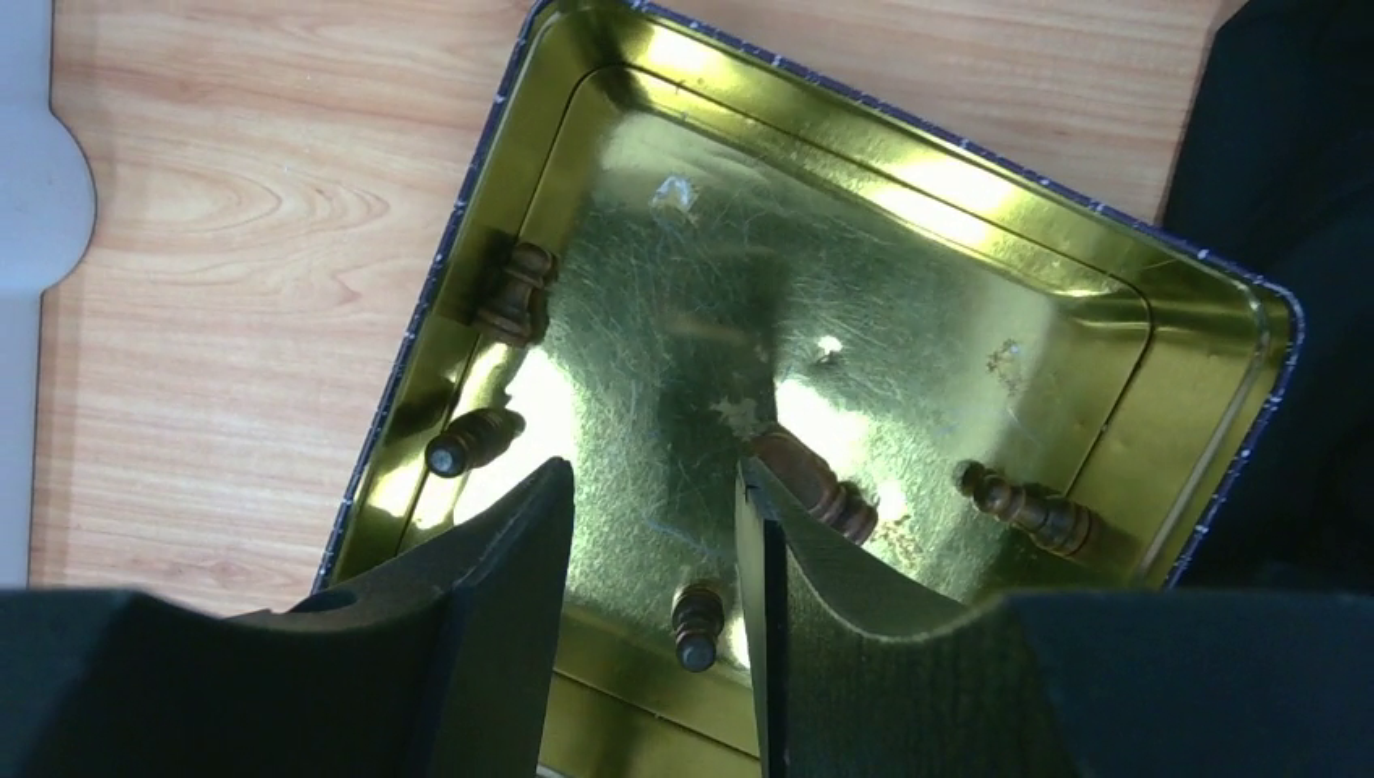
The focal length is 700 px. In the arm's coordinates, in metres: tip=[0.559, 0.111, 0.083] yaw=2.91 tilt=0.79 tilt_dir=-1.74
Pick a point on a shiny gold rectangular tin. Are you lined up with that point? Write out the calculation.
Shiny gold rectangular tin: at (836, 276)
Where the gripper would land if it went straight down: (670, 440)
Offset right in the picture ≈ 0.045 m
Offset up in the picture ≈ 0.047 m
Picture right, in the arm's axes = (cos(yaw), sin(yaw)) = (cos(2.91), sin(2.91)) = (-0.973, 0.230)
Picture up, in the arm's axes = (-sin(yaw), cos(yaw)) = (-0.230, -0.973)
Move = offset right × picture right + offset up × picture up = 0.045 × (-0.973, 0.230) + 0.047 × (-0.230, -0.973) = (-0.055, -0.035) m
Target = tip + move = (0.559, 0.111) + (-0.055, -0.035) = (0.504, 0.076) m
Length of the move = √((-0.055)² + (-0.035)²) = 0.065 m
Lined up (within 0.02 m)? 0.065 ≥ 0.02, so no
